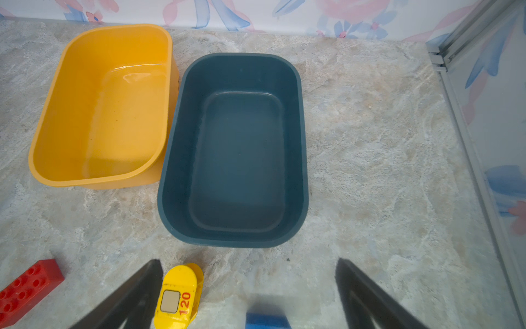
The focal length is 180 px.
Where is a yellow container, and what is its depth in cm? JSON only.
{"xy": [99, 143], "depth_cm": 29.3}
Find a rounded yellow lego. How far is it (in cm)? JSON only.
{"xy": [179, 296], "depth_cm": 19.9}
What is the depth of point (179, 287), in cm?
20.2
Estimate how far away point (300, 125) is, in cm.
22.9
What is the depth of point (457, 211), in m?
0.253
